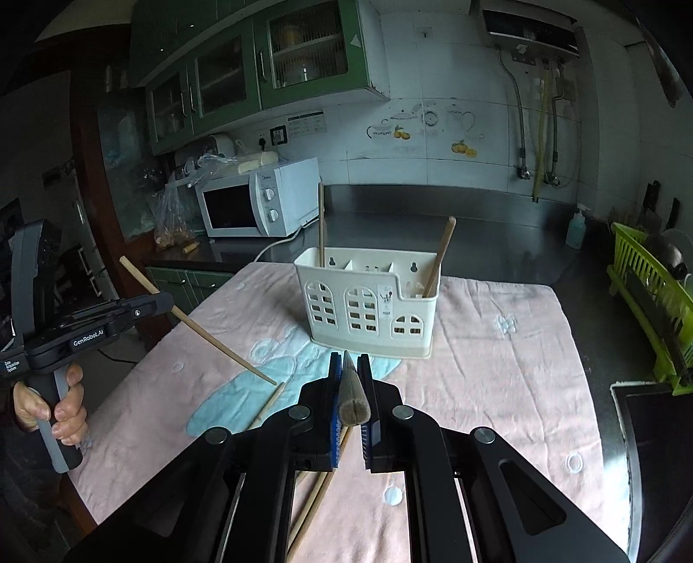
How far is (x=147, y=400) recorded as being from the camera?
0.33 metres

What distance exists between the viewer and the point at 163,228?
3.368ft

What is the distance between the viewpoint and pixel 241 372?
38.9 cm

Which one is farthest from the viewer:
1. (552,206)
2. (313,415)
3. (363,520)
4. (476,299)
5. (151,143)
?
(151,143)

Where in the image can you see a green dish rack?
(658, 271)

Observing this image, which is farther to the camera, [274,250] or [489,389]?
[274,250]

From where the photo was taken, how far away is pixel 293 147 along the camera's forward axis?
1.05m

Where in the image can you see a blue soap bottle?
(576, 230)

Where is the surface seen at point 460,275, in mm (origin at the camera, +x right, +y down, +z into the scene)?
(270, -45, 585)

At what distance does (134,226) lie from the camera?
104.3 cm

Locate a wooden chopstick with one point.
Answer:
(217,342)

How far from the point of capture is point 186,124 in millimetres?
799

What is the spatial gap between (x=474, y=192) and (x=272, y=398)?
983mm

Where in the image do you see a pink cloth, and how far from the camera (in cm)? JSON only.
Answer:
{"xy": [498, 347], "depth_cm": 37.0}

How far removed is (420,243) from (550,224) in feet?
2.04

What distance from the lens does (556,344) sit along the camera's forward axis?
1.141ft

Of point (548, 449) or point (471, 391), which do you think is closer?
point (548, 449)

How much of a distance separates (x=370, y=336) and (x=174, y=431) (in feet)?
1.08

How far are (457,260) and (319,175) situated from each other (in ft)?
2.44

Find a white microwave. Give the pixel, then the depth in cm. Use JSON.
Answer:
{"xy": [260, 199], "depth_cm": 82.8}

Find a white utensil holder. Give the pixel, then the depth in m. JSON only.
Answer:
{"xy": [368, 312], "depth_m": 0.357}

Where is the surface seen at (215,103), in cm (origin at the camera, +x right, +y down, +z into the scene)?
(-48.9, -72.2, 72.5)

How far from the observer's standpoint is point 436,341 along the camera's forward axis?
1.326 ft
